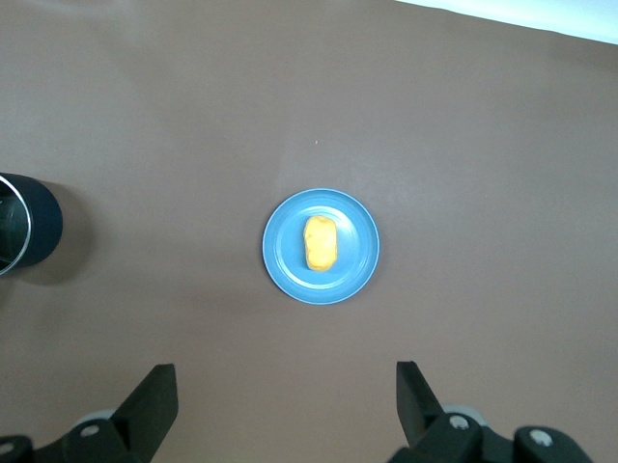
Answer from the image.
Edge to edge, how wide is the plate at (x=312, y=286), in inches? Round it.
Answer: Just about 8 in.
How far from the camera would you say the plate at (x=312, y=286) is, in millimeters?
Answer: 651 mm or so.
